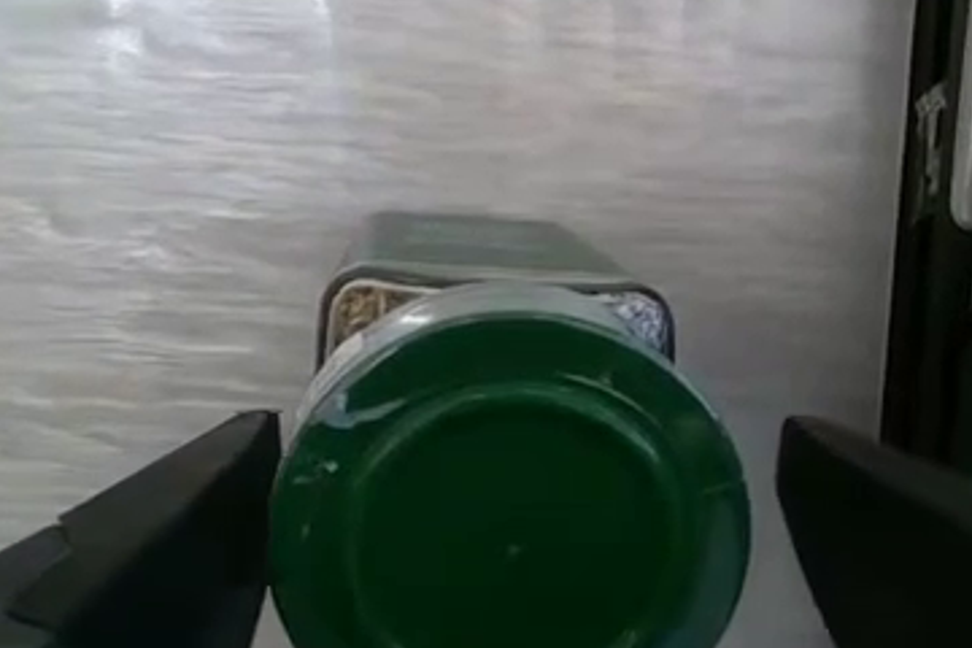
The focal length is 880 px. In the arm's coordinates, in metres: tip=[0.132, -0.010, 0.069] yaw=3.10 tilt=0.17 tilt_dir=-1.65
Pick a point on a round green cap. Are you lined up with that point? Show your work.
Round green cap: pixel (511, 517)
Going straight down, the gripper lands at: (533, 447)
Error right in the picture ≈ -0.005 m
Error up in the picture ≈ 0.005 m (measured parallel to the ground, though from here the point appears below the landing spot)
Picture right, in the arm's axes = (cos(yaw), sin(yaw)) = (cos(3.10), sin(3.10)) = (-0.999, 0.042)
Picture up, in the arm's axes = (-sin(yaw), cos(yaw)) = (-0.042, -0.999)
Move = error right · picture right + error up · picture up = -0.005 · (-0.999, 0.042) + 0.005 · (-0.042, -0.999) = (0.005, -0.005) m
Goal = tip + move = (0.132, -0.010) + (0.005, -0.005) = (0.137, -0.015) m
Distance to move = √(0.005² + (-0.005)²) = 0.007 m
Lined up (within 0.02 m)? 0.007 < 0.02, so yes
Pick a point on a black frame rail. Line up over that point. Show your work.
Black frame rail: pixel (935, 217)
Going straight down, the gripper lands at: (533, 447)
Error right in the picture ≈ 0.087 m
Error up in the picture ≈ 0.022 m
Picture right, in the arm's axes = (cos(yaw), sin(yaw)) = (cos(3.10), sin(3.10)) = (-0.999, 0.042)
Picture up, in the arm's axes = (-sin(yaw), cos(yaw)) = (-0.042, -0.999)
Move = error right · picture right + error up · picture up = 0.087 · (-0.999, 0.042) + 0.022 · (-0.042, -0.999) = (-0.088, -0.018) m
Goal = tip + move = (0.132, -0.010) + (-0.088, -0.018) = (0.044, -0.028) m
Distance to move = √((-0.088)² + (-0.018)²) = 0.090 m
Lined up before the move (within 0.02 m)? 0.090 ≥ 0.02, so no
